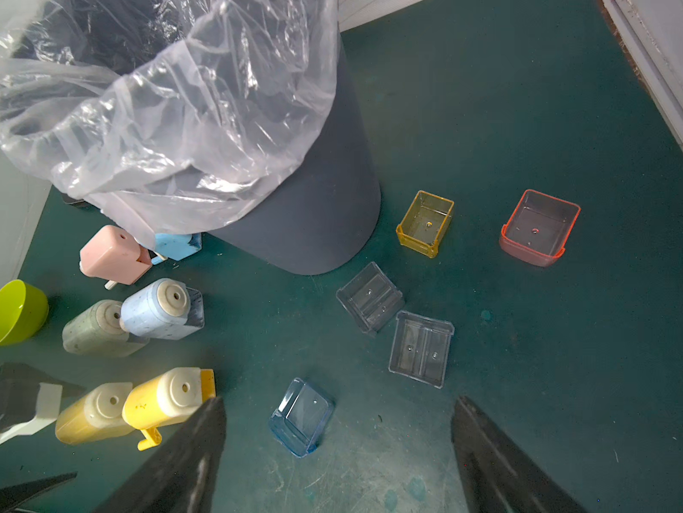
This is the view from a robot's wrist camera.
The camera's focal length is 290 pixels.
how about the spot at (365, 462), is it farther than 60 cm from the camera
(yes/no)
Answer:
no
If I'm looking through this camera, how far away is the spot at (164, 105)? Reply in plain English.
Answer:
About 11.8 cm from the camera.
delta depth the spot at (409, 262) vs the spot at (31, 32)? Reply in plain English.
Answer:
Depth difference is 15.8 cm.
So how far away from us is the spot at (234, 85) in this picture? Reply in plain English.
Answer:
The camera is 12.2 cm from the spot at (234, 85).
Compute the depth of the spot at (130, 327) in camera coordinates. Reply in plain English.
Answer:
Roughly 35.5 cm from the viewpoint.
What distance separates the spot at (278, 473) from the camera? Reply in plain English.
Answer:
Close to 32.3 cm.
